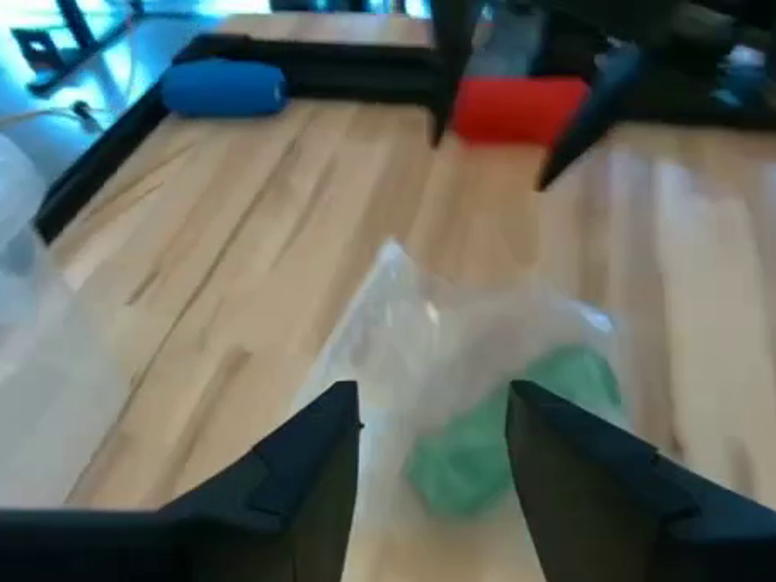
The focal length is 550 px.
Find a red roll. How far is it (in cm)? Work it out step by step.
Location: (507, 109)
Endpoints: (519, 141), (520, 78)
Apparent size = sqrt((520 - 519)^2 + (141 - 78)^2) = 63 px
Actual size: about 4.7 cm
Distance from the camera = focal length * actual size / apparent size = 550 * 4.7 / 63 = 41.0 cm
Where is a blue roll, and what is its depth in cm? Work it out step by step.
Location: (213, 87)
Endpoints: (162, 87), (285, 87)
Apparent size = 285 - 162 = 123 px
Actual size: about 11.8 cm
Distance from the camera = focal length * actual size / apparent size = 550 * 11.8 / 123 = 52.8 cm
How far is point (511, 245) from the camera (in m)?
0.37
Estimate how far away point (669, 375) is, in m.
0.30
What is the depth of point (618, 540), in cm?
6.3
